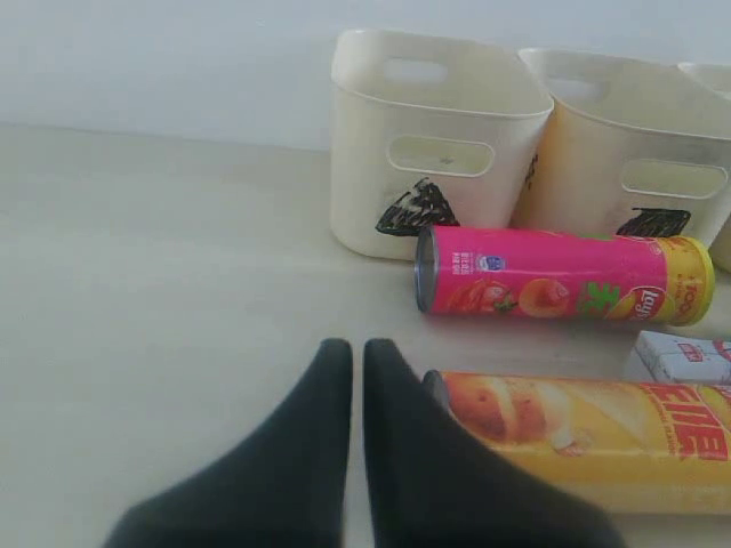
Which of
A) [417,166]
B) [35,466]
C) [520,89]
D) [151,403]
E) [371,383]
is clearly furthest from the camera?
[520,89]

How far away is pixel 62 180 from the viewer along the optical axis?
0.544 metres

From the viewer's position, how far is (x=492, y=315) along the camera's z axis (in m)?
0.442

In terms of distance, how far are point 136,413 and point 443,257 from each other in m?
0.218

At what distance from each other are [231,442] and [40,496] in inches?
3.69

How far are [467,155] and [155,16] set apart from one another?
0.377 metres

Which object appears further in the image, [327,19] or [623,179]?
[327,19]

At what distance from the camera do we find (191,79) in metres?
0.631

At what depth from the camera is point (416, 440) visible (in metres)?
0.075

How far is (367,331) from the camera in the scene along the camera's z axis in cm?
40.9

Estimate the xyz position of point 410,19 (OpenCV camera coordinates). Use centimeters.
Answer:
(5.0, -24.2, 60.1)

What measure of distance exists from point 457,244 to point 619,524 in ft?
0.627

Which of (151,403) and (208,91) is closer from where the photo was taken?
(151,403)

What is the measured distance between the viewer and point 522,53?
580mm

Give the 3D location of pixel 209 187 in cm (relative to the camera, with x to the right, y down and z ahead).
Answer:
(-15.4, -6.1, 56.7)

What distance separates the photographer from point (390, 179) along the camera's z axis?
0.435 metres

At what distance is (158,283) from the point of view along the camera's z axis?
42.8 cm

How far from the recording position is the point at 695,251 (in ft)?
1.385

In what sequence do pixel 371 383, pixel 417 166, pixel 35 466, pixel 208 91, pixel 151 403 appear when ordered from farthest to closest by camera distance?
1. pixel 208 91
2. pixel 417 166
3. pixel 151 403
4. pixel 35 466
5. pixel 371 383

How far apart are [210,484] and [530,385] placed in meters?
0.256

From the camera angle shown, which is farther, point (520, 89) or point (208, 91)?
point (208, 91)

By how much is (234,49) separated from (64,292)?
33.2 centimetres

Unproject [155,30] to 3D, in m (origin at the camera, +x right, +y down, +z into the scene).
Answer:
(-0.220, -0.231, 0.603)
